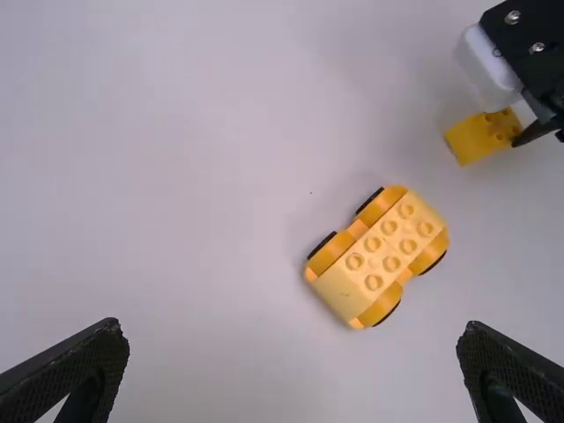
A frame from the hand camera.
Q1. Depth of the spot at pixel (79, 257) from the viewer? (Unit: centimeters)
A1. 22.6 centimeters

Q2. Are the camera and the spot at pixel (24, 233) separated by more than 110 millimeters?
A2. yes

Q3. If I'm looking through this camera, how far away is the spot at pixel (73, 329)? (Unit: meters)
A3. 0.213 meters

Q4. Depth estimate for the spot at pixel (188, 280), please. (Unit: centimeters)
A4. 22.8 centimeters

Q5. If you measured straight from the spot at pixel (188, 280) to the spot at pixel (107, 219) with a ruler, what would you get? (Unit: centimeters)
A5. 7.1 centimeters

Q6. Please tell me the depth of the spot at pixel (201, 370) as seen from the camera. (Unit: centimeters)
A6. 21.2 centimeters

